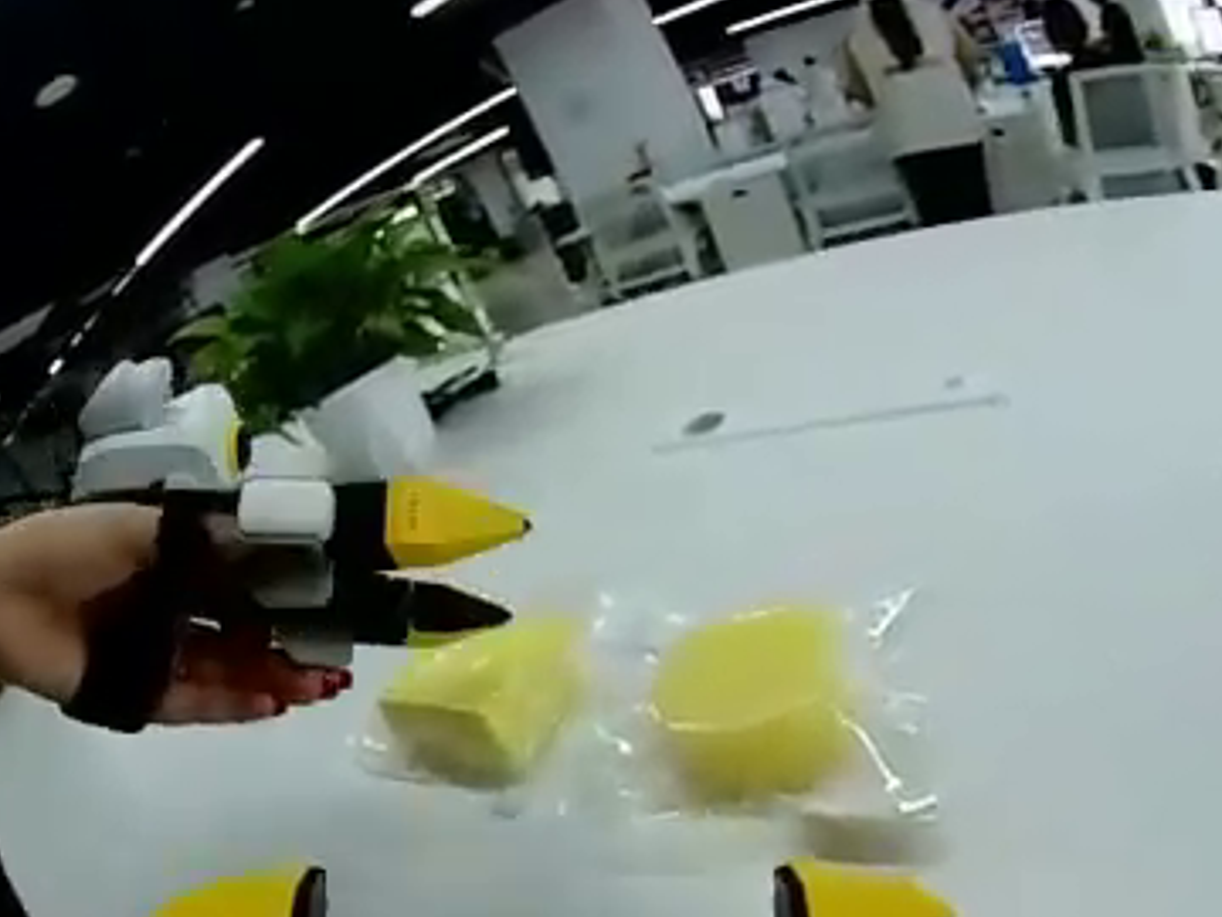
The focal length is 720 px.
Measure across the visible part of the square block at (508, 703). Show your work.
True size ≈ 10.2 cm
Edges: (397, 743), (580, 678)
Apparent size = √((580 - 397)² + (743 - 678)²) = 194 px
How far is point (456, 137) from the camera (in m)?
4.929
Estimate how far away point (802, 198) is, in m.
2.685
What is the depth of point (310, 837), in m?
0.352
